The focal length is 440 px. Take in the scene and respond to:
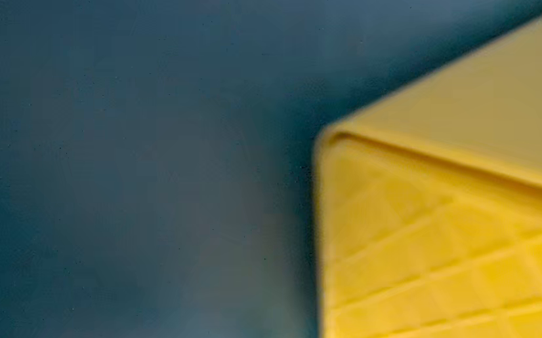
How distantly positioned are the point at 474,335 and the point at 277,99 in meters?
0.054

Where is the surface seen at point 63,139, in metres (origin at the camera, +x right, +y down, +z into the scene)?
(-0.028, -0.003, 0.063)

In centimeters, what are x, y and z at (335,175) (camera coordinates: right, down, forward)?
(1.3, 0.2, 8.9)

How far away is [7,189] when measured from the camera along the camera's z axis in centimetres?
5.9

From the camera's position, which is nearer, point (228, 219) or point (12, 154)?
point (12, 154)

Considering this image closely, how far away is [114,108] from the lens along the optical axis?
0.066m

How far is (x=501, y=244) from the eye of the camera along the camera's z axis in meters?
0.065

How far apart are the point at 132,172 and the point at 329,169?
3.8cm

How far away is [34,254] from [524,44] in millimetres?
115

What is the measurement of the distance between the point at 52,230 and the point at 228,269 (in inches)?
1.47

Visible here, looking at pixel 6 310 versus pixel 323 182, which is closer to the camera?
pixel 6 310

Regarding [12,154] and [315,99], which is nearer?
[12,154]

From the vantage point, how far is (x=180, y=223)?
0.080 m

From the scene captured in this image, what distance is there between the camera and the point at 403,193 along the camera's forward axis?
0.077 m

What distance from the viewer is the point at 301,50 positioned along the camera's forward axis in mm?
87

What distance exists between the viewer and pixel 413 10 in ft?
0.348

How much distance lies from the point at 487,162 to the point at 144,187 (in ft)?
0.174

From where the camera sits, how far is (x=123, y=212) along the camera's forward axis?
0.071m

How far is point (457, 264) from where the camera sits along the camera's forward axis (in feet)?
0.239

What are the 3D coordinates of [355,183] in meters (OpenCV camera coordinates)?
(0.016, 0.003, 0.085)
